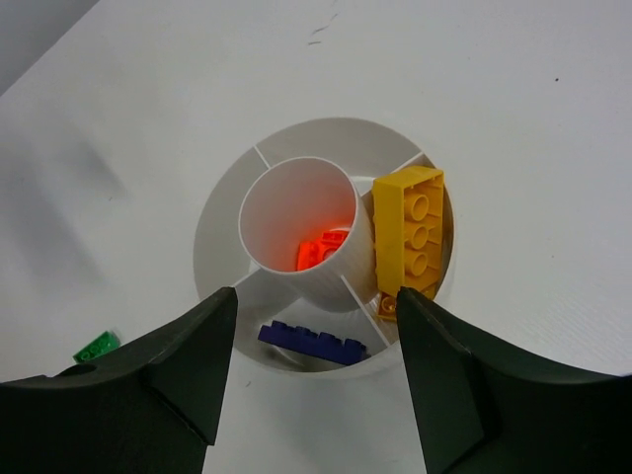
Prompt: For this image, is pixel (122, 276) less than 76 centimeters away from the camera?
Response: Yes

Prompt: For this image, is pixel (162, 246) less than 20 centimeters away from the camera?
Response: No

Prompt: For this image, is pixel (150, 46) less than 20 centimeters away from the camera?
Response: No

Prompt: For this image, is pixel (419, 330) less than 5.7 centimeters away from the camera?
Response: No

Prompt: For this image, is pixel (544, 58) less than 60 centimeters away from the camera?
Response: Yes

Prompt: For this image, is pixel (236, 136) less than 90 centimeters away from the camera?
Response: Yes

